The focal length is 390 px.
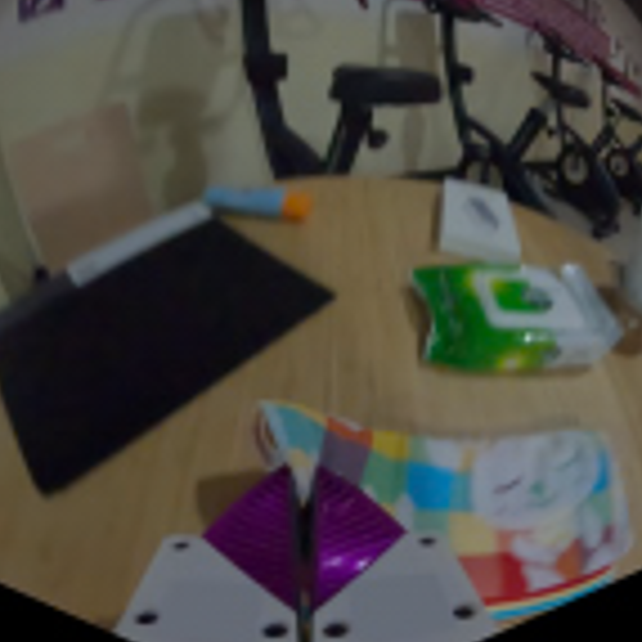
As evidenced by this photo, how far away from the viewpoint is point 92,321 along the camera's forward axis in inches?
13.21

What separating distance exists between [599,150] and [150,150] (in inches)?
117.11

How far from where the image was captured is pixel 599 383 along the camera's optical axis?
1.068ft

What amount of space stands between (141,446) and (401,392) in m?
0.209

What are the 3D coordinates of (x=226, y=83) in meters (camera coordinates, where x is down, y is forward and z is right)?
(-1.098, 1.533, -0.423)

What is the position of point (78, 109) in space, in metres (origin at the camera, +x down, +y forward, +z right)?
(-0.907, 1.252, -1.024)

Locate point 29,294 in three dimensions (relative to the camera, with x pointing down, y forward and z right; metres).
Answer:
(-0.030, 0.340, -0.317)

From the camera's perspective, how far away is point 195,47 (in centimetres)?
134.0

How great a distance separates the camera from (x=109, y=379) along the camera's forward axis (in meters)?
0.294

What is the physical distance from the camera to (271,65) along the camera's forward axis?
44.98 inches

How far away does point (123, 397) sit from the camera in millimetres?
284

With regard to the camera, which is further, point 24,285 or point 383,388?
point 24,285

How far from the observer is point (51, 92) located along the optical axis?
3.686 ft

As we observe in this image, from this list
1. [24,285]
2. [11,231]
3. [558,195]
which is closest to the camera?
[11,231]

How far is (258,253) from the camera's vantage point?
1.422 feet

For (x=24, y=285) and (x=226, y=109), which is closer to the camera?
(x=24, y=285)

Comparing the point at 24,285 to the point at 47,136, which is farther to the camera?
the point at 24,285

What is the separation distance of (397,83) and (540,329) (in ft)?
2.368

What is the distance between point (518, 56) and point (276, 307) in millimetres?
3172

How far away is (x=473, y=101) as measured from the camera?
2.314m

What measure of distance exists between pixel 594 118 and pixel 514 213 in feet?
14.162

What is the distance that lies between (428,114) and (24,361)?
255.0cm

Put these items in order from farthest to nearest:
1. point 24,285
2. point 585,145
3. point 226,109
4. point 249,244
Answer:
point 585,145, point 226,109, point 24,285, point 249,244
